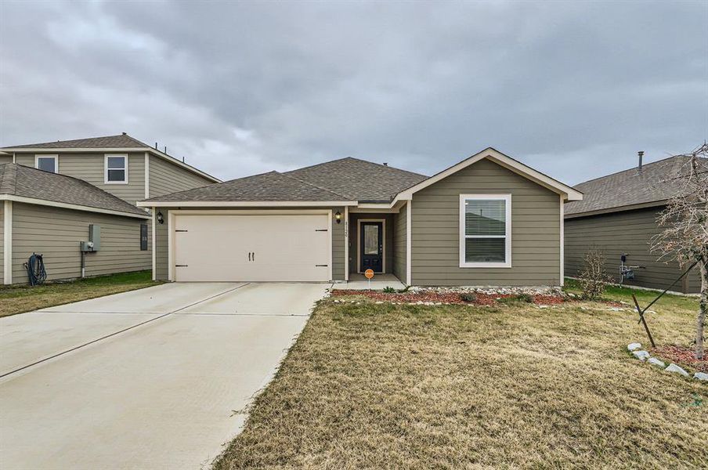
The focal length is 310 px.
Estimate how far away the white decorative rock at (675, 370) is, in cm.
317.6
